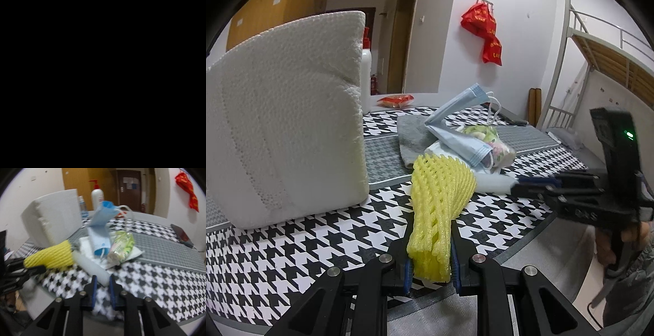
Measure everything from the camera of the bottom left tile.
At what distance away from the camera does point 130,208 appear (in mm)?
3154

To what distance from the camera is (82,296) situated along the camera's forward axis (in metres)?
0.07

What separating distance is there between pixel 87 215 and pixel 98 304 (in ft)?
1.40

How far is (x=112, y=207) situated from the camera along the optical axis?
13.3 cm

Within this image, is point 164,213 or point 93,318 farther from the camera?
point 164,213

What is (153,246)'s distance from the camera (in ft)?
0.58

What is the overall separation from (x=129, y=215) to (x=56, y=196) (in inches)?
13.01

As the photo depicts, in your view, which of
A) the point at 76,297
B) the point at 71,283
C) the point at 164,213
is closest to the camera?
the point at 76,297

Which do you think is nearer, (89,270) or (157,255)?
(89,270)

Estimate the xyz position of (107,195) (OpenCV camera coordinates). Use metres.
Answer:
(0.115, -1.536, 1.814)

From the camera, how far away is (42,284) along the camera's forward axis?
0.412 feet

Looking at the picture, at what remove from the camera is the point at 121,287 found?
8.8 centimetres

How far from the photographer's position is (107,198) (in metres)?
1.87

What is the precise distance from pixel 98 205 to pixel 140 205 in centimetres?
359.9

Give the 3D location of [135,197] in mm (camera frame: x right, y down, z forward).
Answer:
(1391, -2423, 2720)

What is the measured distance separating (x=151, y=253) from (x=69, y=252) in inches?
6.86

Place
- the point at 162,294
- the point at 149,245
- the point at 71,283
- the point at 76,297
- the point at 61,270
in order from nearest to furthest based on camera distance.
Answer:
the point at 76,297
the point at 162,294
the point at 71,283
the point at 61,270
the point at 149,245

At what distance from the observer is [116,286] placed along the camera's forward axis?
90 millimetres

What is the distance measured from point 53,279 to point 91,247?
106 mm

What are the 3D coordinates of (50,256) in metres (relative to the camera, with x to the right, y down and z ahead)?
(-0.097, 0.008, 0.127)

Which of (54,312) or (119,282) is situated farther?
(119,282)

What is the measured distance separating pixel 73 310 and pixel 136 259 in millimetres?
141

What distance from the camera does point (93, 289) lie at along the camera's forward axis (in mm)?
84
